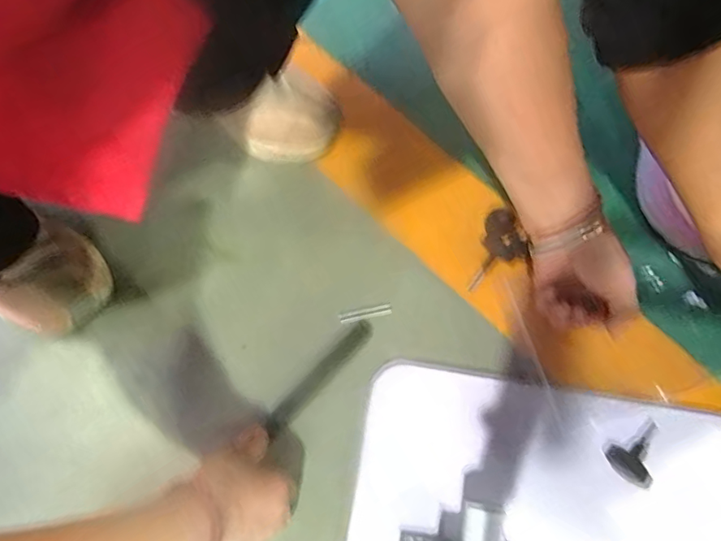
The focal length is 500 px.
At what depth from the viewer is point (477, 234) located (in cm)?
50.6

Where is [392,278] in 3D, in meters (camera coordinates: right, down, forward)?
(0.031, 0.008, 0.492)

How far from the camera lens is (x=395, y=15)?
0.57 meters

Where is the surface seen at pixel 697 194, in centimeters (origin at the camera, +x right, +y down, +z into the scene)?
(22.9, -5.1, 34.6)

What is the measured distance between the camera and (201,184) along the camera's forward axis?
1.729ft

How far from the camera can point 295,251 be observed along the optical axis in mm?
511

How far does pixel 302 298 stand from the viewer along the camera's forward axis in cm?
49.5

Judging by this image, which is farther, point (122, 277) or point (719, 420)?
point (122, 277)

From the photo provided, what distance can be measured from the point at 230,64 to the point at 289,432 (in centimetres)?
41.7

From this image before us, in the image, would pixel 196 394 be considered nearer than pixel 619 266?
No

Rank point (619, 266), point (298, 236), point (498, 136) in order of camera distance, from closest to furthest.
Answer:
point (498, 136)
point (619, 266)
point (298, 236)

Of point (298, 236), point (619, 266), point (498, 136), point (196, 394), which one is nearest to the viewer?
point (498, 136)

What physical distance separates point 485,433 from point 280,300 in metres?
0.23

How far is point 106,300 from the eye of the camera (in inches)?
19.41

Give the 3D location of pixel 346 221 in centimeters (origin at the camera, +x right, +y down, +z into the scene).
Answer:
(-1.5, -4.9, 52.2)

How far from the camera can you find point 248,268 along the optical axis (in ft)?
1.65

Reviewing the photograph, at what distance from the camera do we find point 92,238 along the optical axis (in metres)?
0.51

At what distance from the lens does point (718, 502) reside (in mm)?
400

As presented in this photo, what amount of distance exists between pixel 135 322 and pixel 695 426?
522 mm

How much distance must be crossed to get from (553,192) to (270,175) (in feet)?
0.93

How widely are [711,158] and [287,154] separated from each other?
35.8 cm

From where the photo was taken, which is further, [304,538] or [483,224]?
[483,224]

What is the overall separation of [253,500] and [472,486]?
0.613 feet
